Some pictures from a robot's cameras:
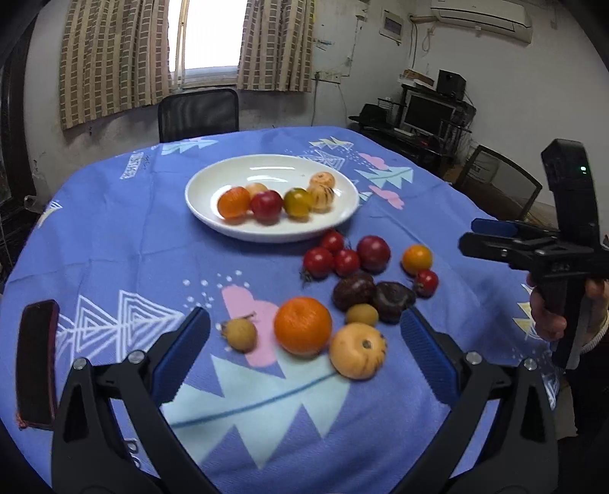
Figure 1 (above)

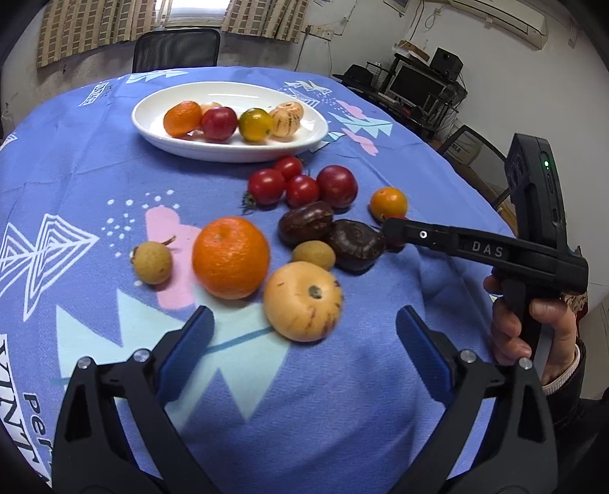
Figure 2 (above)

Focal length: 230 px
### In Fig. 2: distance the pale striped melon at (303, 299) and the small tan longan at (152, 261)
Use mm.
~86 mm

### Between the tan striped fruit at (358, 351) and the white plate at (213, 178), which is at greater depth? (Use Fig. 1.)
the white plate

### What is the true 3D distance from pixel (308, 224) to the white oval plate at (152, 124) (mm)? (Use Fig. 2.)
~233 mm

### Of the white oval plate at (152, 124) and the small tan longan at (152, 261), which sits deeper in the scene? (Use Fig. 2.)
the white oval plate

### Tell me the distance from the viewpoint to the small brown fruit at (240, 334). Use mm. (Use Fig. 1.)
~162 mm

